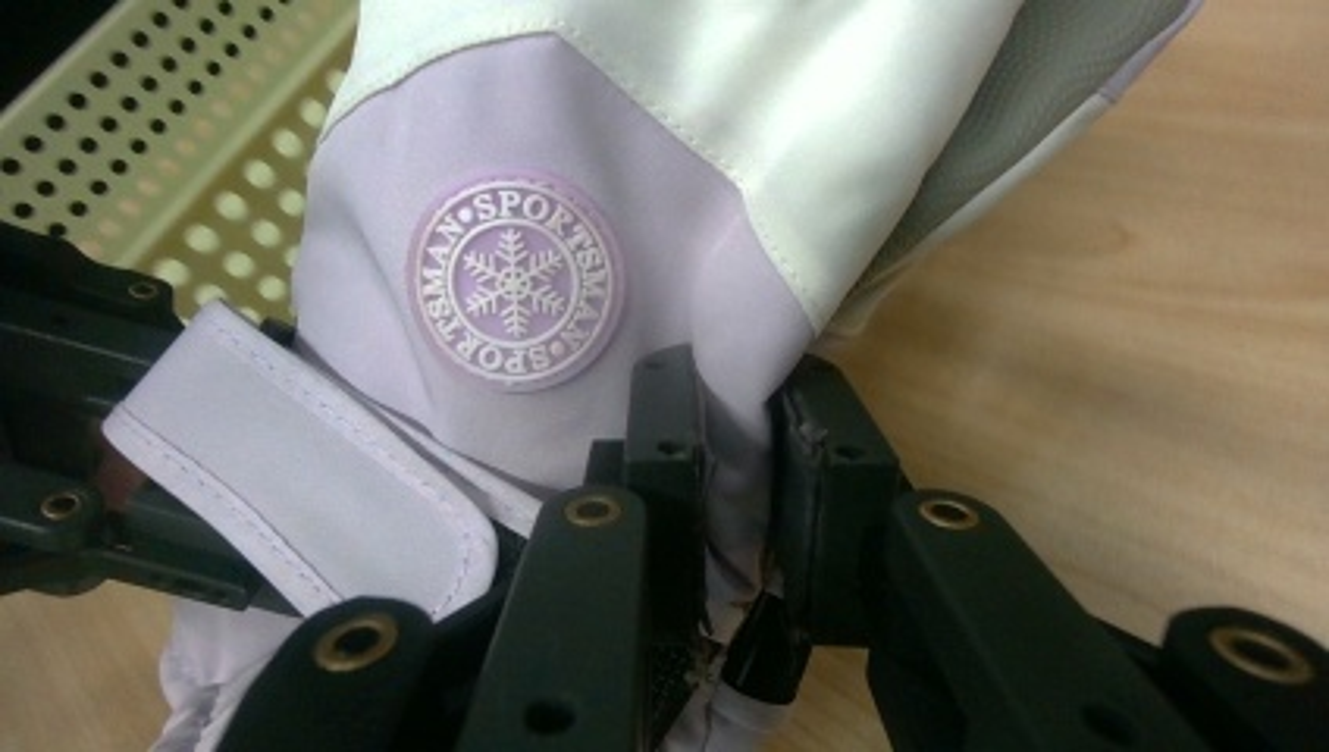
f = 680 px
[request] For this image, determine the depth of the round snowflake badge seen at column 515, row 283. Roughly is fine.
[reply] Around 9 cm.
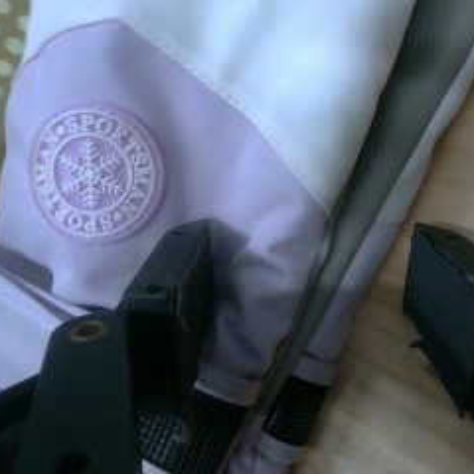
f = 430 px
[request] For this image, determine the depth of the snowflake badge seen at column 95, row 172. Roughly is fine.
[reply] Around 9 cm.
